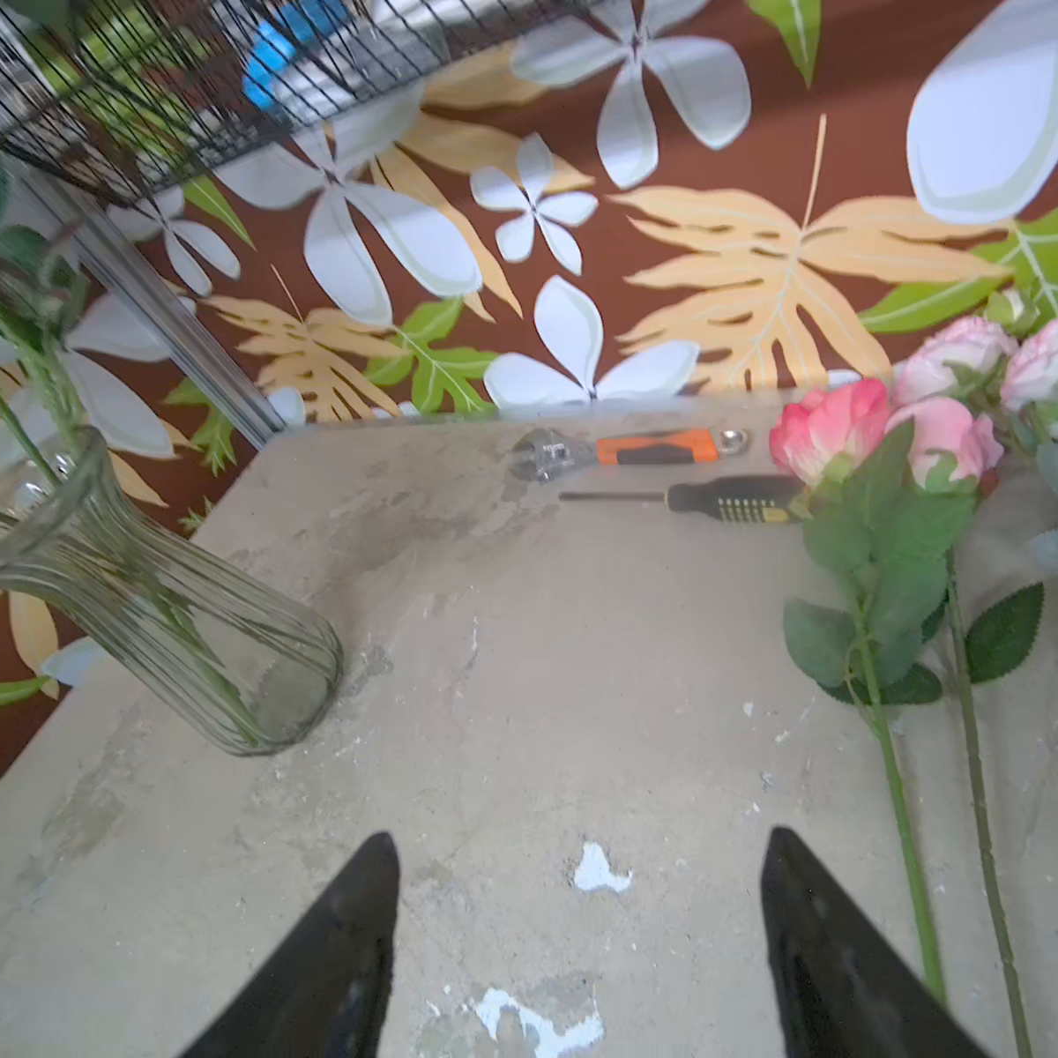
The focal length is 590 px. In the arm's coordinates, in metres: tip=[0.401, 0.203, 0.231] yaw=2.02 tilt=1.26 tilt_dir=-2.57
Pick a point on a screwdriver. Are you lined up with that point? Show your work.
Screwdriver: pixel (746, 497)
Where the gripper would land if lowered vertically: (764, 1043)
Gap right in the picture ≈ 0.046 m (measured parallel to the ground, though from here the point appears left of the landing spot)
Gap up in the picture ≈ 0.250 m
Picture right, in the arm's axes = (cos(yaw), sin(yaw)) = (cos(2.02), sin(2.02)) = (-0.434, 0.901)
Picture up, in the arm's axes = (-sin(yaw), cos(yaw)) = (-0.901, -0.434)
Move = gap right · picture right + gap up · picture up = 0.046 · (-0.434, 0.901) + 0.250 · (-0.901, -0.434) = (-0.245, -0.067) m
Goal = tip + move = (0.401, 0.203) + (-0.245, -0.067) = (0.156, 0.136) m
Distance to move = √((-0.245)² + (-0.067)²) = 0.254 m
Lined up (within 0.02 m)? 0.254 ≥ 0.02, so no
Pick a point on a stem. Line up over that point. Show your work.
Stem: pixel (957, 622)
Where the gripper would land if lowered vertically: (764, 1043)
Gap right in the picture ≈ 0.129 m
Gap up in the picture ≈ 0.149 m
Picture right, in the arm's axes = (cos(yaw), sin(yaw)) = (cos(2.02), sin(2.02)) = (-0.434, 0.901)
Picture up, in the arm's axes = (-sin(yaw), cos(yaw)) = (-0.901, -0.434)
Move = gap right · picture right + gap up · picture up = 0.129 · (-0.434, 0.901) + 0.149 · (-0.901, -0.434) = (-0.190, 0.052) m
Goal = tip + move = (0.401, 0.203) + (-0.190, 0.052) = (0.211, 0.255) m
Distance to move = √((-0.190)² + 0.052²) = 0.197 m
Already lined up (within 0.02 m)? 0.197 ≥ 0.02, so no
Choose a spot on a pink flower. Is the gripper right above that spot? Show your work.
Pink flower: pixel (834, 424)
Where the gripper would land if lowered vertically: (764, 1043)
Gap right in the picture ≈ 0.102 m
Gap up in the picture ≈ 0.251 m
Picture right, in the arm's axes = (cos(yaw), sin(yaw)) = (cos(2.02), sin(2.02)) = (-0.434, 0.901)
Picture up, in the arm's axes = (-sin(yaw), cos(yaw)) = (-0.901, -0.434)
Move = gap right · picture right + gap up · picture up = 0.102 · (-0.434, 0.901) + 0.251 · (-0.901, -0.434) = (-0.270, -0.017) m
Goal = tip + move = (0.401, 0.203) + (-0.270, -0.017) = (0.131, 0.186) m
Distance to move = √((-0.270)² + (-0.017)²) = 0.271 m
Lined up (within 0.02 m)? 0.271 ≥ 0.02, so no
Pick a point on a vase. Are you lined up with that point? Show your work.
Vase: pixel (234, 651)
Where the gripper would land if lowered vertically: (764, 1043)
Gap right in the picture ≈ -0.284 m
Gap up in the picture ≈ 0.182 m
Picture right, in the arm's axes = (cos(yaw), sin(yaw)) = (cos(2.02), sin(2.02)) = (-0.434, 0.901)
Picture up, in the arm's axes = (-sin(yaw), cos(yaw)) = (-0.901, -0.434)
Move = gap right · picture right + gap up · picture up = -0.284 · (-0.434, 0.901) + 0.182 · (-0.901, -0.434) = (-0.041, -0.335) m
Goal = tip + move = (0.401, 0.203) + (-0.041, -0.335) = (0.360, -0.132) m
Distance to move = √((-0.041)² + (-0.335)²) = 0.337 m
Lined up (within 0.02 m)? 0.337 ≥ 0.02, so no
